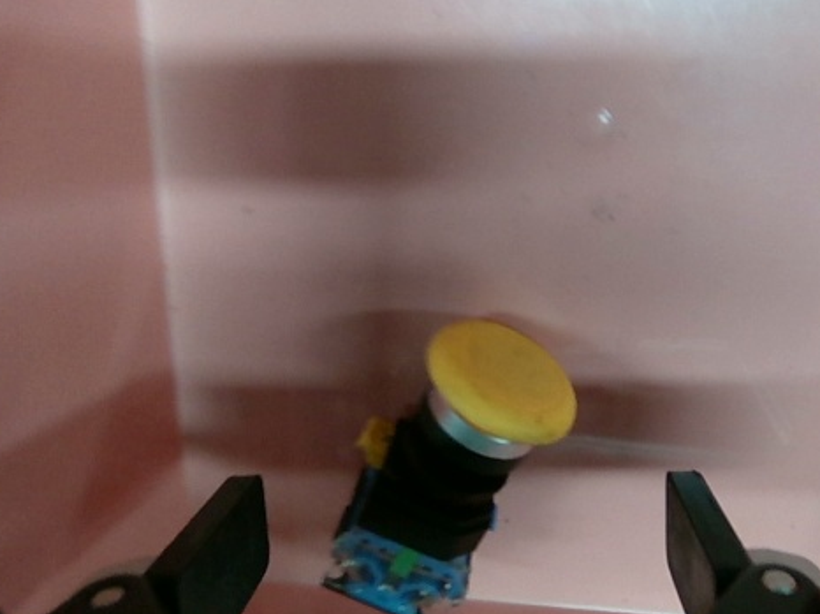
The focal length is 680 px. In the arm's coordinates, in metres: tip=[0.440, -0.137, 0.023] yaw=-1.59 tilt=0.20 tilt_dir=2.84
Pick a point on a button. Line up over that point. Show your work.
Button: pixel (467, 460)
Spot straight below the gripper: (469, 477)
Offset right in the picture ≈ 0.000 m
Offset up in the picture ≈ 0.006 m
Picture right, in the arm's axes = (cos(yaw), sin(yaw)) = (cos(-1.59), sin(-1.59)) = (-0.019, -1.000)
Picture up, in the arm's axes = (-sin(yaw), cos(yaw)) = (1.000, -0.019)
Move = offset right × picture right + offset up × picture up = 0.000 × (-0.019, -1.000) + 0.006 × (1.000, -0.019) = (0.006, 0.000) m
Goal = tip + move = (0.440, -0.137) + (0.006, 0.000) = (0.446, -0.137) m
Distance to move = √(0.006² + 0.000²) = 0.006 m
Already lined up (within 0.02 m)? 0.006 < 0.02, so yes
